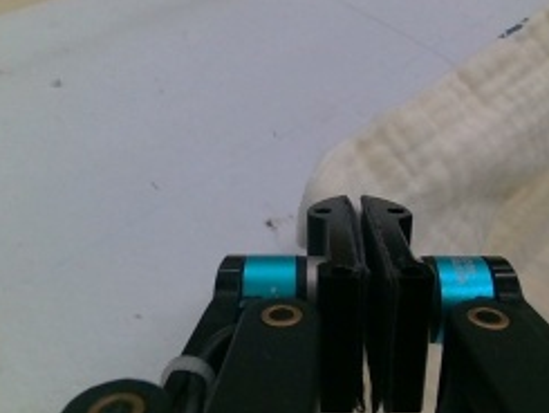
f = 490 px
Quick sanity check: the spot at (453, 205) more than 10 inches out from the camera? Reply YES or NO.
NO.
How far is the spot at (160, 191) from where the picture was taken?
8.8 inches.
How much distance separates the camera from the spot at (503, 326)?
That's 2.6 inches.
Need depth of the spot at (447, 288) from the camera.
The camera is 3.2 inches from the spot at (447, 288).
I'm trying to tell which is farther from the camera, the spot at (137, 99) or the spot at (263, 221).
That's the spot at (137, 99).
Does the spot at (162, 301) lie beyond 10 inches of the camera? Reply YES or NO.
NO.
